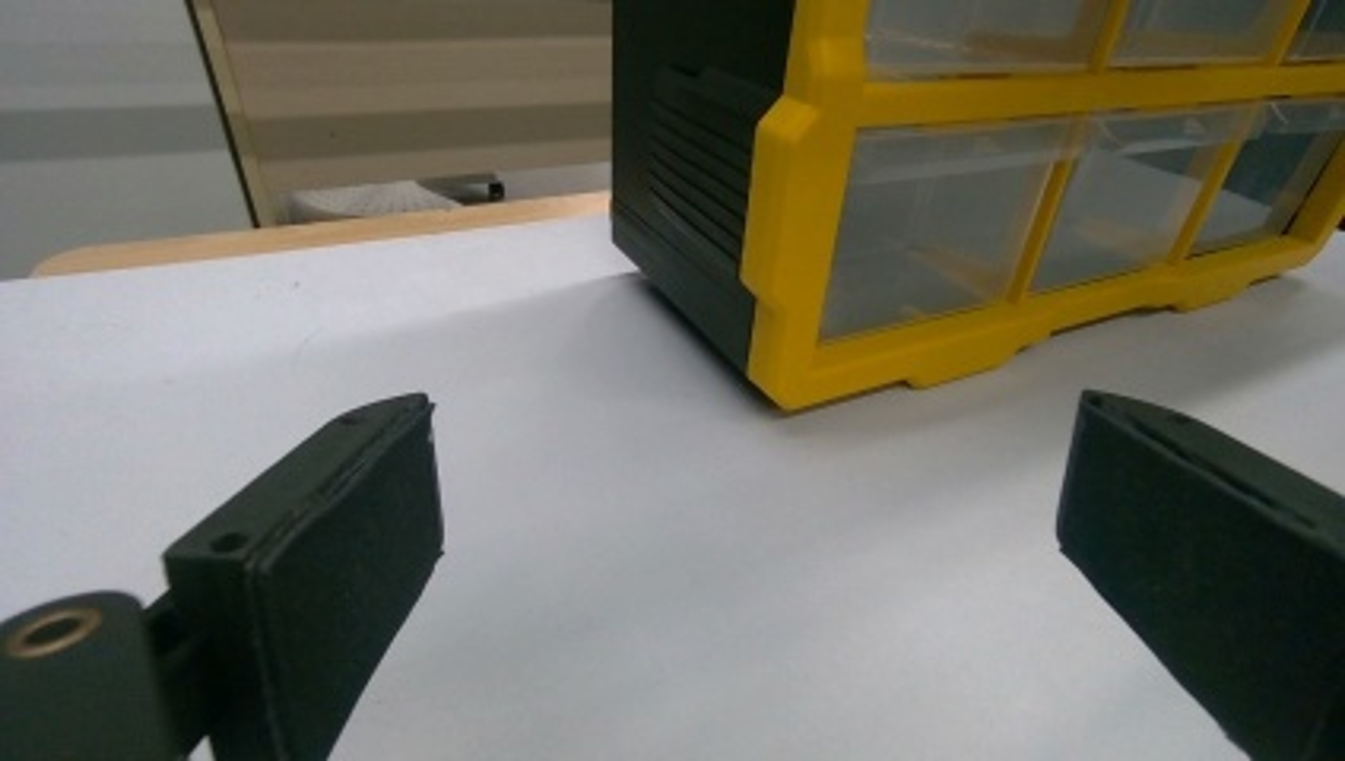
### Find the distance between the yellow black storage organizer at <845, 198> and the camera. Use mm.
roughly 234 mm

